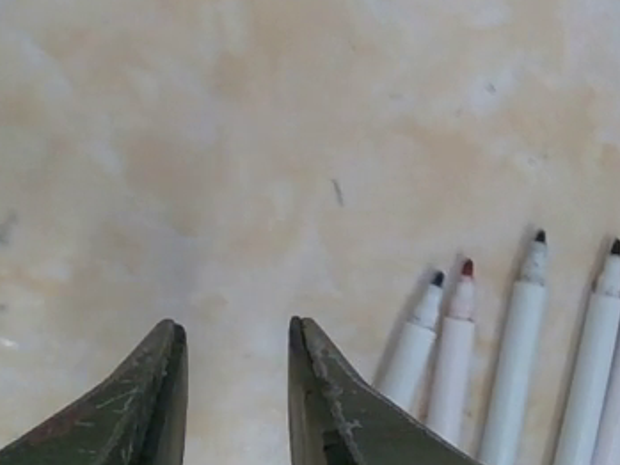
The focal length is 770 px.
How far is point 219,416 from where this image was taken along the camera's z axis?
8.20 inches

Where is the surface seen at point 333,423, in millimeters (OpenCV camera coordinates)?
(3, 23, 94)

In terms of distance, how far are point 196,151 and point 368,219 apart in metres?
0.052

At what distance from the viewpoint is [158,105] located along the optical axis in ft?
0.674

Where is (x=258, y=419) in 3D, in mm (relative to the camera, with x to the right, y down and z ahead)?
(-14, 51, 211)

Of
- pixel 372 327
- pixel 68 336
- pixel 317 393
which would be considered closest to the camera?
pixel 317 393

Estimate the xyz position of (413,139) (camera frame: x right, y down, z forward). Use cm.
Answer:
(2.9, -2.7, 22.3)

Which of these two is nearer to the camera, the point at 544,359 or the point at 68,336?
the point at 68,336

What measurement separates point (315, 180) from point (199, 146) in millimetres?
34

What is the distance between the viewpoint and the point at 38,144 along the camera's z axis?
198 mm

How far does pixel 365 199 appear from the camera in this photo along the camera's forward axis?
21.9 centimetres

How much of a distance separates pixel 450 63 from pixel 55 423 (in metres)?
0.169

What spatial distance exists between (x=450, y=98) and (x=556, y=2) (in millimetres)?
46

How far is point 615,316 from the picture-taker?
0.231 meters

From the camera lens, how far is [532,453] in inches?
9.04

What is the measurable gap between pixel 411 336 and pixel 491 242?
0.121 feet

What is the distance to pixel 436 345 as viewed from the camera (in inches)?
8.86

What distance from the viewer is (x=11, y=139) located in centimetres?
19.6

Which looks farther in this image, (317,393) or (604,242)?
(604,242)

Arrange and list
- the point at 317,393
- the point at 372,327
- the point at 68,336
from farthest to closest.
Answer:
the point at 372,327, the point at 68,336, the point at 317,393

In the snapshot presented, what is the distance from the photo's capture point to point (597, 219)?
0.237 metres

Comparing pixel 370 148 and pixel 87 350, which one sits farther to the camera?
pixel 370 148

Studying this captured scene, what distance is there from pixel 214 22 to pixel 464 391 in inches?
4.97
